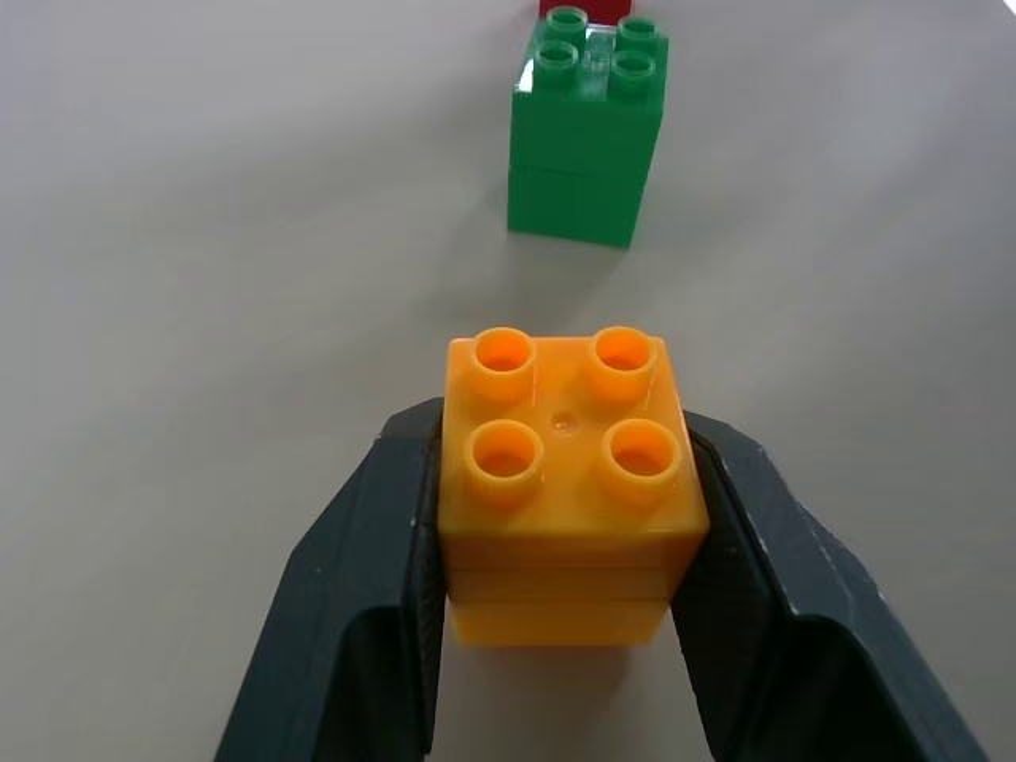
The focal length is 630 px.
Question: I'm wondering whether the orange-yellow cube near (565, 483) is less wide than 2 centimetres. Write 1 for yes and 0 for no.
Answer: 0

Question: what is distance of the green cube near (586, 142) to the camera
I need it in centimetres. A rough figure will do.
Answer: 14 centimetres

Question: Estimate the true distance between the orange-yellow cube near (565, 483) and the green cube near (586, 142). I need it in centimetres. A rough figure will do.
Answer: 10 centimetres

